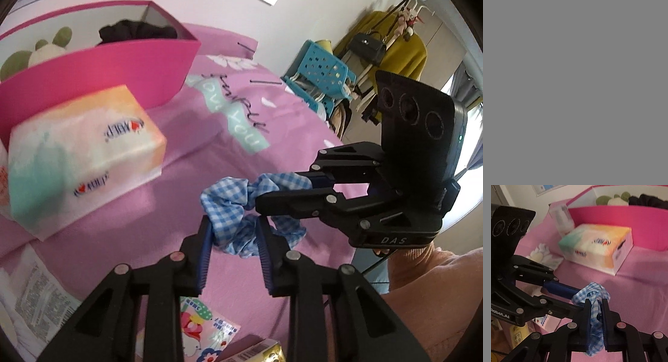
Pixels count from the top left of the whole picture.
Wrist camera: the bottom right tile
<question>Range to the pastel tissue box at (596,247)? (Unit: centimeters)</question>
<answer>19.2 cm.</answer>
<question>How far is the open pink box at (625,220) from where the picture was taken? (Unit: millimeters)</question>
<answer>206 mm.</answer>
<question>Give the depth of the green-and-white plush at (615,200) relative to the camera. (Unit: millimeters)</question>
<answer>301 mm.</answer>
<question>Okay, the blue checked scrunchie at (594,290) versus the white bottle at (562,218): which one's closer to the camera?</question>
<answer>The blue checked scrunchie.</answer>
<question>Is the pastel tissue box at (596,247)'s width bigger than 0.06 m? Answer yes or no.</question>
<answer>Yes.</answer>
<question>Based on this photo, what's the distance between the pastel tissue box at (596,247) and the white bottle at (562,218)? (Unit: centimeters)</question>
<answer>12.1 cm.</answer>
